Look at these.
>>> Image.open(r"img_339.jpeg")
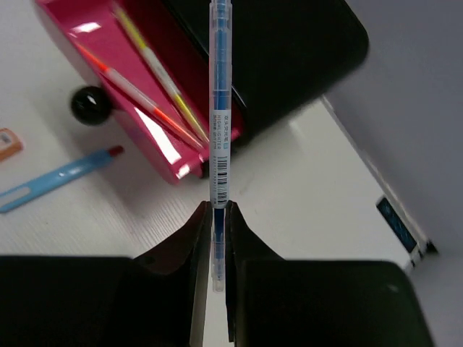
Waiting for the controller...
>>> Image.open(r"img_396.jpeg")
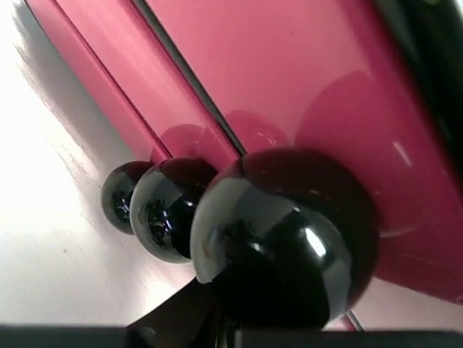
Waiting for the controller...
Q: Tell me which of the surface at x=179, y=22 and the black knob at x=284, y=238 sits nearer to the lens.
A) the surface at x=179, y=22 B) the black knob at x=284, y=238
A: B
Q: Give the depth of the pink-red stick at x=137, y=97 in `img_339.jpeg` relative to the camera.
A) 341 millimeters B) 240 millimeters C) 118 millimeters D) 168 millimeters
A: B
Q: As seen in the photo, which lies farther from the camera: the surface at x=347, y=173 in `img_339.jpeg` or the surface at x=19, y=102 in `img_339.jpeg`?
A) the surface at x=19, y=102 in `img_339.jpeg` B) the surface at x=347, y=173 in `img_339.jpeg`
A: B
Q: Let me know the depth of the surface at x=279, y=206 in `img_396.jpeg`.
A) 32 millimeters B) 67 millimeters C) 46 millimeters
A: B
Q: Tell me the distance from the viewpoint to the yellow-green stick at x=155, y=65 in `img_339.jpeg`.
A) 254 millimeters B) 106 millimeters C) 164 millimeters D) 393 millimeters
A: A
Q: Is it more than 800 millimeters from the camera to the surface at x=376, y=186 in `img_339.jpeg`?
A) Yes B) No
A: B
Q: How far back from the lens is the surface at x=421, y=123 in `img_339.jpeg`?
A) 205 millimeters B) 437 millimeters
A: B
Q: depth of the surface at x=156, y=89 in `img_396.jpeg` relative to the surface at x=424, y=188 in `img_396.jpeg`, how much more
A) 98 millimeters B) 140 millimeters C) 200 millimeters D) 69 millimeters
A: D
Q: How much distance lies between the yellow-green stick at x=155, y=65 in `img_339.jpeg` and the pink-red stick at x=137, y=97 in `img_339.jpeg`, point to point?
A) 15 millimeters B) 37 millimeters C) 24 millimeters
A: B
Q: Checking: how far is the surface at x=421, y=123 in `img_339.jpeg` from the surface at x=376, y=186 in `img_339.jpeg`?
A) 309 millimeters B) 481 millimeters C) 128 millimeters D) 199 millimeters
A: C
